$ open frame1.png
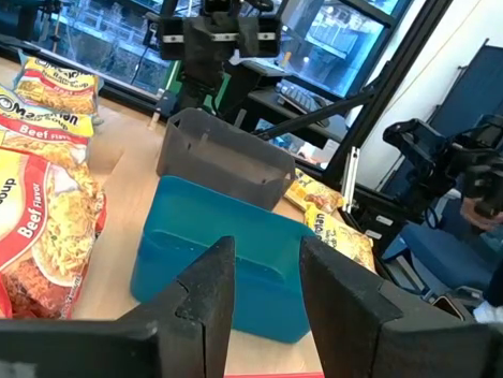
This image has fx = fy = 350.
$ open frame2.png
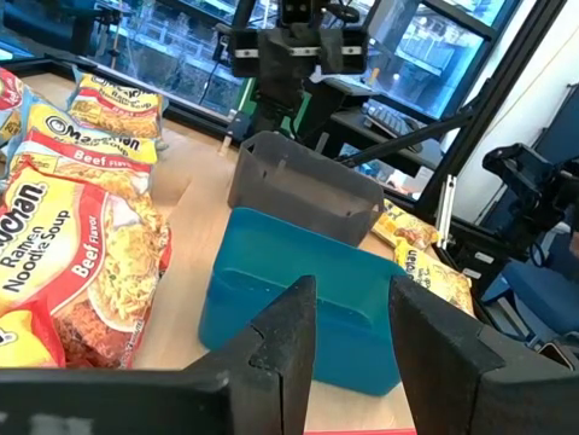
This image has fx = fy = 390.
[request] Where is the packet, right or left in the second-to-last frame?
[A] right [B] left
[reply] [B] left
